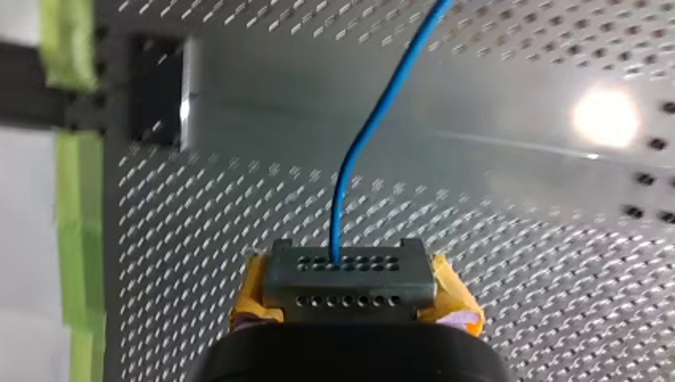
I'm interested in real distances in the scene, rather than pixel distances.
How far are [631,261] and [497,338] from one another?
5.49 inches

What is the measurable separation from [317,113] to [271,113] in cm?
4.3

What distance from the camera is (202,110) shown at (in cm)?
44.9

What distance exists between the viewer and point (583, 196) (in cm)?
42.4

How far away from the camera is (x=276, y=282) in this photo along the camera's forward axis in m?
0.12

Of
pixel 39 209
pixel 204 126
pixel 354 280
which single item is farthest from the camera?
pixel 39 209

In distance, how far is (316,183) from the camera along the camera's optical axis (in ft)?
1.49

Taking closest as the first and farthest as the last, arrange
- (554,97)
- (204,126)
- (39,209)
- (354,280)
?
(354,280) → (554,97) → (204,126) → (39,209)

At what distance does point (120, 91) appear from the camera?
0.45 meters

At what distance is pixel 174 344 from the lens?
0.53 metres

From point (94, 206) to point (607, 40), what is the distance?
1.625 ft

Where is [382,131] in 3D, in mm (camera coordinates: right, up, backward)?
(39, 66, -432)

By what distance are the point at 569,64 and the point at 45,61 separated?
0.47 m

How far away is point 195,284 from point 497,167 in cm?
32.2

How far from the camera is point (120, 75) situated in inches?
17.72

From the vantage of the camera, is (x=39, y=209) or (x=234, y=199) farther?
(x=39, y=209)

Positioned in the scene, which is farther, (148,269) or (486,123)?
(148,269)

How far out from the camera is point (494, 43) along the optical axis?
39.9 cm

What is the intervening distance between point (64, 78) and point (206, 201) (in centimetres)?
17.5

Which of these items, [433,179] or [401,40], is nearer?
[401,40]

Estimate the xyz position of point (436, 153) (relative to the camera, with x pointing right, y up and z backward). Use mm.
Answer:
(88, 46, -431)

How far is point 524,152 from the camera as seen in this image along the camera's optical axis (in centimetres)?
42.0

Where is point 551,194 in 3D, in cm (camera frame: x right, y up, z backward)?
(18.8, 0.8, -42.8)
